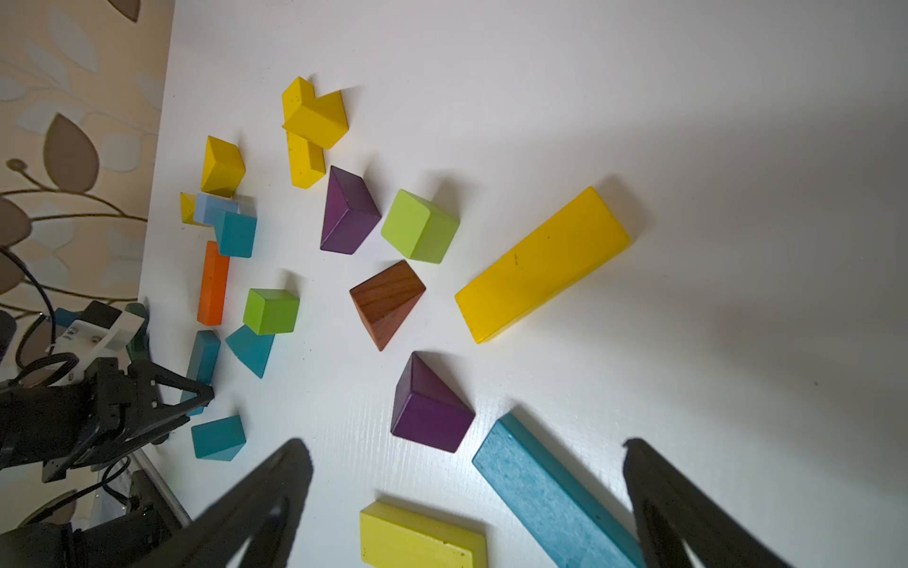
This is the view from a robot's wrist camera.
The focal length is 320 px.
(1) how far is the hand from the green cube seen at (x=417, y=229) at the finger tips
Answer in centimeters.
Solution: 11.5 centimeters
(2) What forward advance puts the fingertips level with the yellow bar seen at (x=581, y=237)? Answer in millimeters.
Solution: 77 millimeters
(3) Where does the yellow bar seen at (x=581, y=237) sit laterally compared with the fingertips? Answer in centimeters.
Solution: right 5.4 centimeters
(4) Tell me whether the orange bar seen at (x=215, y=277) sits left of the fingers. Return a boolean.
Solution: true
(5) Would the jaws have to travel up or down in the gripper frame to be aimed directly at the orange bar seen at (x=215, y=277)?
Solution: down
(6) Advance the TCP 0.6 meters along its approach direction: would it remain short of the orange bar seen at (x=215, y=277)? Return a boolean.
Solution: false
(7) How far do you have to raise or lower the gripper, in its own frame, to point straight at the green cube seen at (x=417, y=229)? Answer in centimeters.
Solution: up 3.1 centimeters
